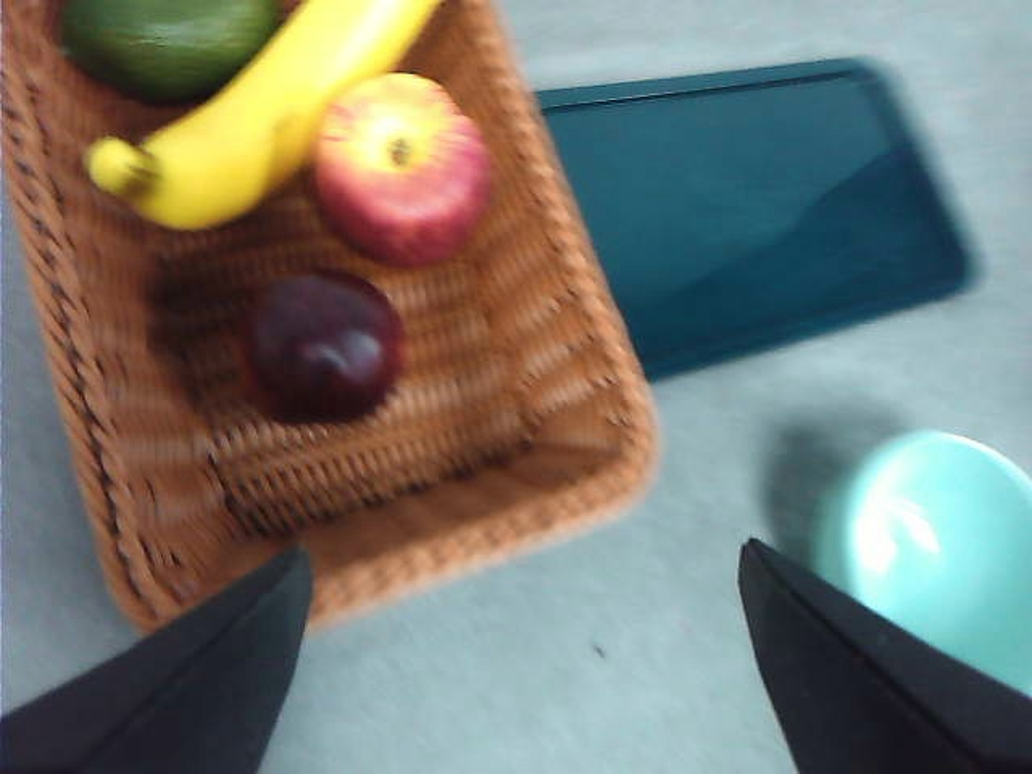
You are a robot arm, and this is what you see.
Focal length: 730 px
Q: Verify: width of the dark maroon plum at 324,334 > 3 inches?
A: No.
Q: Compared to 6 inches, is the apple at 403,162 wider?
A: No.
Q: Which is at a greater distance from the camera, the basket at 510,439 or the dark maroon plum at 324,334? Tell me briefly.
A: The more distant is the basket.
